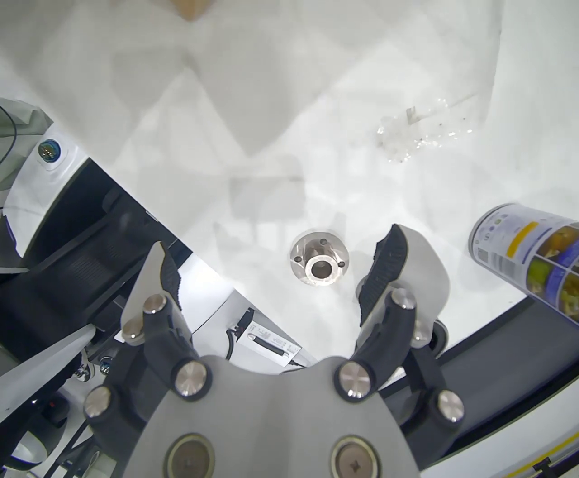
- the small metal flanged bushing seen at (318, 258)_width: 2.3 inches
